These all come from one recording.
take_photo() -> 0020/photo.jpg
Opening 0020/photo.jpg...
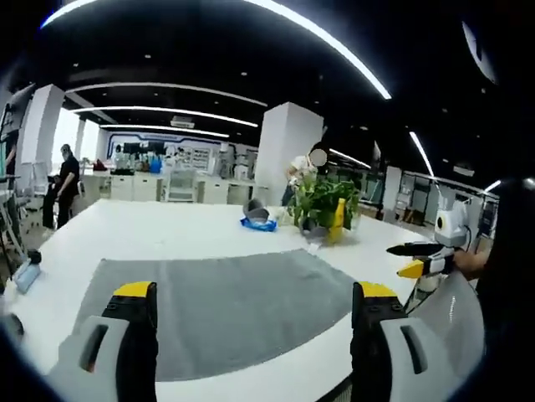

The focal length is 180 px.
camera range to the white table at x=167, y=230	24.9 in
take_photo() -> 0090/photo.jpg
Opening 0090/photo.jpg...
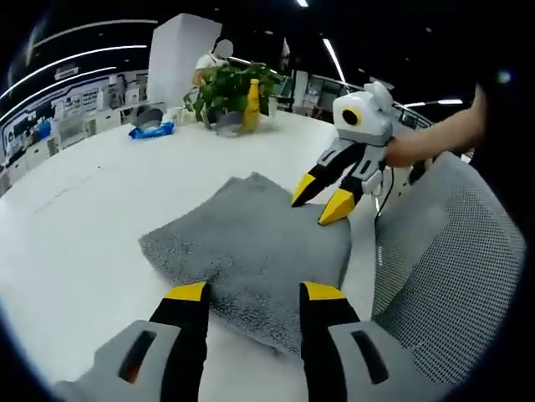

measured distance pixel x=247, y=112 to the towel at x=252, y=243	21.8 in
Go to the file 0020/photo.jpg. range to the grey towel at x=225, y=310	11.9 in
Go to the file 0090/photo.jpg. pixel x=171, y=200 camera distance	9.5 in
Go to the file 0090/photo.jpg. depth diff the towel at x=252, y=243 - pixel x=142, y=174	-5.1 in
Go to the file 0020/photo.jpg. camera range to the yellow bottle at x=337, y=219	29.6 in
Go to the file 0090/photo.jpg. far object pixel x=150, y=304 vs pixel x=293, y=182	pixel x=293, y=182
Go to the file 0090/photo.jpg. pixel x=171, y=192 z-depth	10.2 in
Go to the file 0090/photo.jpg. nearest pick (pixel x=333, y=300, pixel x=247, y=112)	pixel x=333, y=300
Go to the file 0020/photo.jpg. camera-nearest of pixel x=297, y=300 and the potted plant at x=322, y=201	pixel x=297, y=300
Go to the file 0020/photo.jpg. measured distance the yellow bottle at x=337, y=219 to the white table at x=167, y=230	28.8 in
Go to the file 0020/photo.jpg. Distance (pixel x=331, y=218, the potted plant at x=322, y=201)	3.7 in
